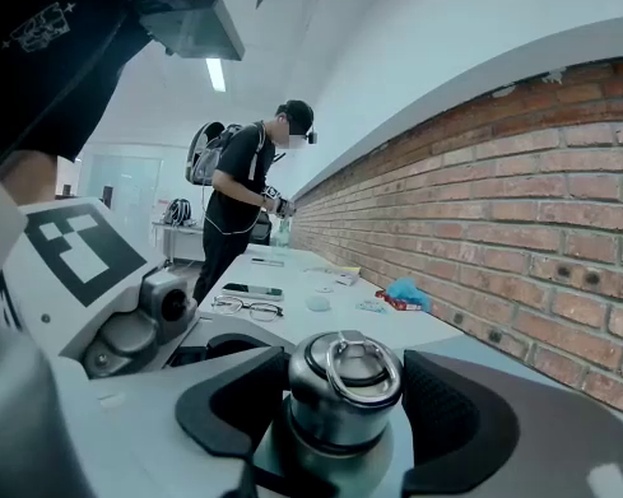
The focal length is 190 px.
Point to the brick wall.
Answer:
(599,196)

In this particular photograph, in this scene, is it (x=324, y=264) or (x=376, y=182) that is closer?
(x=376, y=182)

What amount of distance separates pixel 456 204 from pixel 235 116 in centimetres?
425.3

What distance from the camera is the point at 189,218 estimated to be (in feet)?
8.297

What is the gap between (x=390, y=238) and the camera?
0.730 meters

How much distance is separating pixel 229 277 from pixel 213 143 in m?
0.778

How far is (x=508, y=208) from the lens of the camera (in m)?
0.290

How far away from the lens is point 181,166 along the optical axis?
3287mm

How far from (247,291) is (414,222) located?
57.5 centimetres

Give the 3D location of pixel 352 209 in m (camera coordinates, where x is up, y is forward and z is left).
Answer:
(0.244, 1.134, -0.244)

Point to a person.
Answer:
(250,184)

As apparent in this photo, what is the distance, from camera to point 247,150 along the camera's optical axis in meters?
0.872

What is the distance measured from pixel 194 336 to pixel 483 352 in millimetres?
496

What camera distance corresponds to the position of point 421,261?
55.1 centimetres

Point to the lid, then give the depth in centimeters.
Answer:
(342, 386), 5.5 centimeters

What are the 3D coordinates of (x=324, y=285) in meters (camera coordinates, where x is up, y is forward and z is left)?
(-0.128, 0.652, -0.043)

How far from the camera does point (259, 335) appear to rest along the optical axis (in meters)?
0.140

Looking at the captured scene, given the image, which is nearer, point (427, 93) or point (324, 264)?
point (427, 93)

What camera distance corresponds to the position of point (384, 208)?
2.631ft
